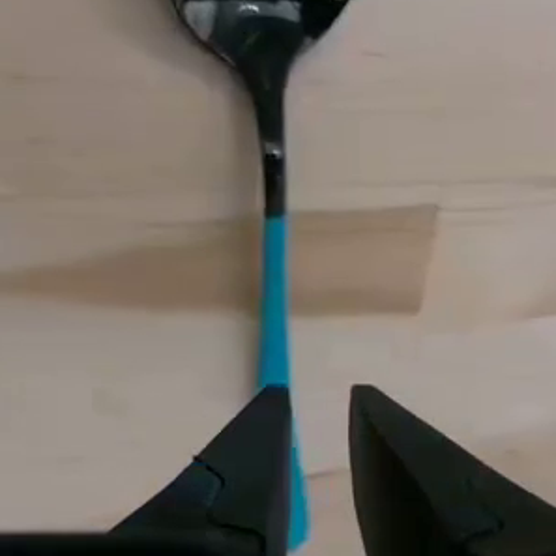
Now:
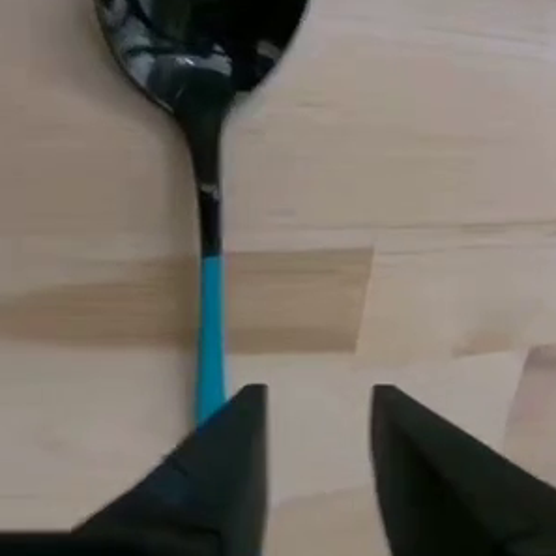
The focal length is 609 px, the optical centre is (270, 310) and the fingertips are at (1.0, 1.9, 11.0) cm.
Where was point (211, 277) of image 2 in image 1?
[274, 242]
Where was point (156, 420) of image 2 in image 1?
[222, 386]
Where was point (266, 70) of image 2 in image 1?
[335, 14]
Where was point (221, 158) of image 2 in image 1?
[286, 113]
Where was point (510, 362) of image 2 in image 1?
out of view
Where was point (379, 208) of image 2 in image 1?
[445, 162]
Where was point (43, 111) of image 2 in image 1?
[106, 66]
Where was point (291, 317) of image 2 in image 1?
[355, 279]
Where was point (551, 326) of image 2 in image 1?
out of view
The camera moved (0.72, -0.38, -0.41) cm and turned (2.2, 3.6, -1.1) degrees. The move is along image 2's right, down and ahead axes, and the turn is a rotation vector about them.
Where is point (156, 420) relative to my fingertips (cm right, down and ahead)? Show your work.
Same point in image 1: (222, 386)
Lens distortion: small
Corrected for the turn = (222, 386) rotated by (-2.2, -3.6, 1.1) degrees = (181, 409)
Parallax in x = 181 - 156 = 25 px
Pixels from centre = 181 - 270 = -89 px
Depth = (focal length × move right - pixels from centre × move ahead) / parallax = (609 × 0.72 - (-89) × (-0.41)) / 25 = (438.48 - 36.49) / 25 = 401.99 / 25 = 16.1 cm
Right of the camera = (x - centre x) × depth / focal length = (156 - 270) × 16.1 / 609 = -3.0 cm
Down from the camera = (y - centre y) × depth / focal length = (420 - 310) × 16.1 / 609 = 2.9 cm
From the fingertips = (right, down, depth) - fingertips = (-3.0, 2.9, 16.1) - (1.0, 1.9, 11.0) = (-4.0, 1.0, 5.1) cm
If I closed now, would that point be between the fingertips? no
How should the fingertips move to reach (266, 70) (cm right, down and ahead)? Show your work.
Same point in image 1: (335, 14)
Lens distortion: small
Corrected for the turn = (335, 14) rotated by (-2.2, -3.6, 1.1) degrees = (301, 45)
Parallax in x = 301 - 266 = 35 px
Pixels from centre = 301 - 270 = 31 px
Depth = (focal length × move right - pixels from centre × move ahead) / parallax = (609 × 0.72 - 31 × (-0.41)) / 35 = (438.48 - (-12.71)) / 35 = 451.19 / 35 = 12.9 cm
Right of the camera = (x - centre x) × depth / focal length = (266 - 270) × 12.9 / 609 = -0.1 cm
Down from the camera = (y - centre y) × depth / focal length = (70 - 310) × 12.9 / 609 = -5.1 cm
From the fingertips = (right, down, depth) - fingertips = (-0.1, -5.1, 12.9) - (1.0, 1.9, 11.0) = (-1.1, -7.0, 1.9) cm
If I closed now, would that point be between the fingertips? no
